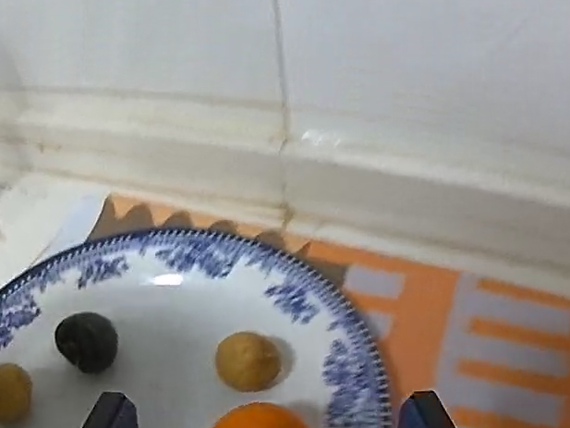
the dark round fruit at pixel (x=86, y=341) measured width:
3.0 centimeters
